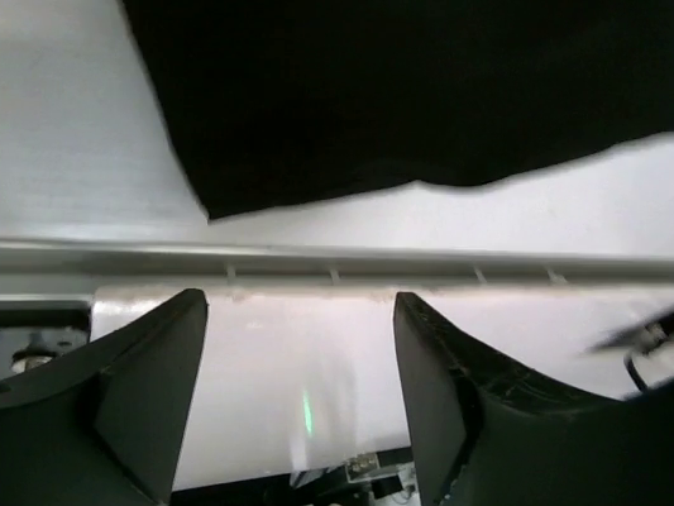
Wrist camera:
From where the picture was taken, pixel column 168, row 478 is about 11.3 cm away.
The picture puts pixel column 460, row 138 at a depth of 16.8 cm.
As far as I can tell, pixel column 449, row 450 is 8.6 cm from the camera.
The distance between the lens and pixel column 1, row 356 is 21.7 cm.
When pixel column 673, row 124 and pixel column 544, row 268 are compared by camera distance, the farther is pixel column 544, row 268.
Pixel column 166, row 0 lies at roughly 10.6 cm from the camera.
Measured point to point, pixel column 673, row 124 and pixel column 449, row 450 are 17.2 cm apart.
